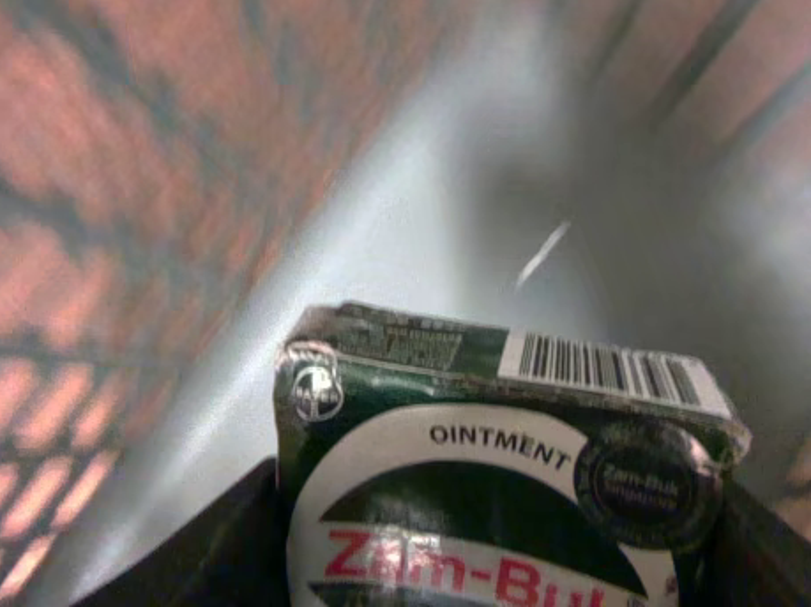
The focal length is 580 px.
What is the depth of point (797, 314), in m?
0.280
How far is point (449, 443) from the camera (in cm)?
7.5
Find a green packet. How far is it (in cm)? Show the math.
Pixel: (509, 459)
Endpoints: (278, 455), (742, 455)
Size in pixels = 742 - 278 = 464 px
True size: about 6.1 cm
Distance = focal length * true size / size in pixels = 580 * 6.1 / 464 = 7.6 cm
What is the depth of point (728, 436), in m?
0.071
